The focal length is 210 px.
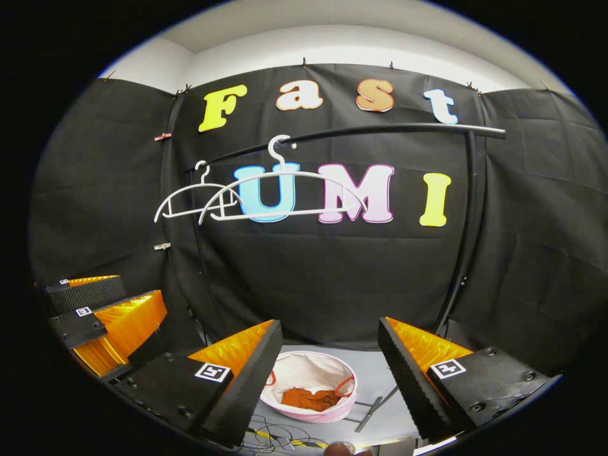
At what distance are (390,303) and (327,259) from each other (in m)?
0.46

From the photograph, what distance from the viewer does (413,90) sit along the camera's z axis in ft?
2.34

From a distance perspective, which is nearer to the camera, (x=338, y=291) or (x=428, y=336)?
(x=428, y=336)

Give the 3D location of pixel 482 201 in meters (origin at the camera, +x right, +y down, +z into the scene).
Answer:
(0.910, -0.170, 0.735)

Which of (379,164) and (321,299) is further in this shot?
(321,299)

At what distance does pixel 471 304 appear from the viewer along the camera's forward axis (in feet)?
2.53

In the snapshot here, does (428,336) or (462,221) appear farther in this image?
(462,221)

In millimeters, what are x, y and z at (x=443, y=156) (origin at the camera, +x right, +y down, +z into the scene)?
(667, -409, 764)

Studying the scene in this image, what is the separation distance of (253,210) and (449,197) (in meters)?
0.98

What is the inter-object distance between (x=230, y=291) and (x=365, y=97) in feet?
4.67

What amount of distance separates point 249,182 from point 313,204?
343 mm

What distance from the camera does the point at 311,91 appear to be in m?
0.82

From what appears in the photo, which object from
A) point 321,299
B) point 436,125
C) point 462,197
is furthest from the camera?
point 321,299

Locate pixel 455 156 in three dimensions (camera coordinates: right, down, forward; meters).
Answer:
(0.739, -0.423, 0.744)

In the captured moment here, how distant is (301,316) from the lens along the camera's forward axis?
1091 millimetres

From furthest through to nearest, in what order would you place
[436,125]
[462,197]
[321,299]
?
[321,299] > [462,197] > [436,125]

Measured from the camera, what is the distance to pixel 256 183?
3.127 ft

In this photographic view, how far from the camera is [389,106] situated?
0.77 m

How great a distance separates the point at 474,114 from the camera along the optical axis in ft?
2.09

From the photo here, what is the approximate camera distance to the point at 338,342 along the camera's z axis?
109.7cm

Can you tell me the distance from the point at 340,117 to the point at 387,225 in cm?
64.0

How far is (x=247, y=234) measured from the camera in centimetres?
103.0

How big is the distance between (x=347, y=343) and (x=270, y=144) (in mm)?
1300
